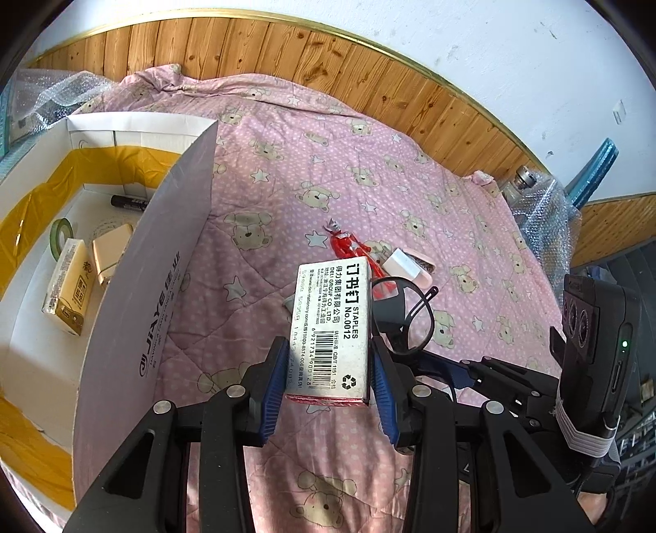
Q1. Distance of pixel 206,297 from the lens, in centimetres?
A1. 22.3

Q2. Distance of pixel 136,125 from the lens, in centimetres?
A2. 16.3

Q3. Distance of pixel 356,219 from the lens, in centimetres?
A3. 35.5

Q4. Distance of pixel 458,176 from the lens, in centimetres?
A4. 63.0

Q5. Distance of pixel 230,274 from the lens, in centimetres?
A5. 24.3

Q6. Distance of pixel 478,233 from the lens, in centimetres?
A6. 49.5

